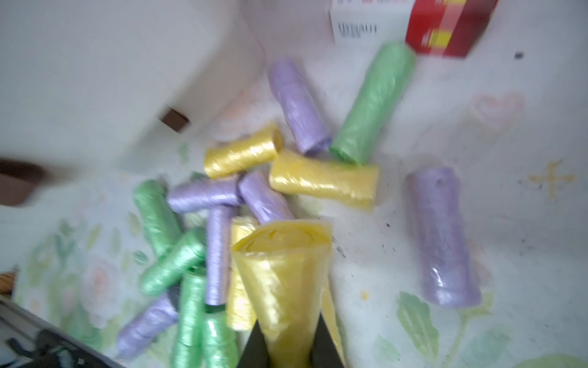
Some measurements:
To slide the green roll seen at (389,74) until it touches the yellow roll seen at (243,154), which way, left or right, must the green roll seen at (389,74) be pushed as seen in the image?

left

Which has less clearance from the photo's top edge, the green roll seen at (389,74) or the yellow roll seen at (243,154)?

the green roll

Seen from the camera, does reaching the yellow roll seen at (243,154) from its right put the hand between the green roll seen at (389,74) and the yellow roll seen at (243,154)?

yes

